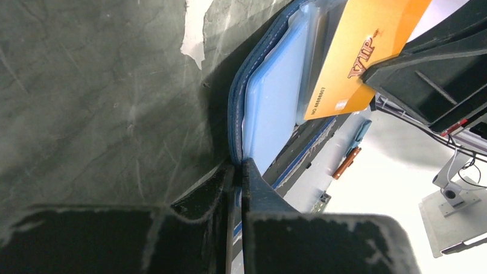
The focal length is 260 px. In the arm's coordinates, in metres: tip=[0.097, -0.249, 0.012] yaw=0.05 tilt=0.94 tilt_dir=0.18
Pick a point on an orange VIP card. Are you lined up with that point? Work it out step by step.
Orange VIP card: pixel (379, 20)
Spot straight below the gripper: (227, 153)
Error right in the picture ~ 0.084 m
Error up in the picture ~ 0.061 m
Picture right, in the arm's axes = (cos(yaw), sin(yaw)) = (cos(0.05), sin(0.05)) = (0.999, 0.050)
Picture up, in the arm's axes = (-sin(yaw), cos(yaw)) = (-0.050, 0.999)
Move = error right * picture right + error up * picture up = 0.084 * (0.999, 0.050) + 0.061 * (-0.050, 0.999) = (0.081, 0.065) m
Goal = tip + move = (0.097, -0.249) + (0.081, 0.065) = (0.178, -0.184) m
Length of the move = sqrt(0.081**2 + 0.065**2) = 0.104 m
Lined up (within 0.02 m)? 0.104 >= 0.02, so no
